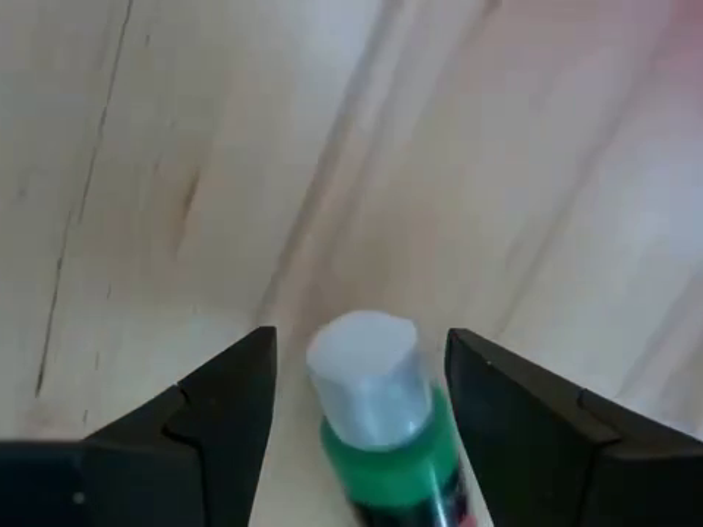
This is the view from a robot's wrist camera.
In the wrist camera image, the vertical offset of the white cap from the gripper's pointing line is 0.4 centimetres down.
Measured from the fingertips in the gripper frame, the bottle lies 0.5 centimetres right, 1.6 centimetres down and 0.8 centimetres back.
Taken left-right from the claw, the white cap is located 0.1 centimetres right.
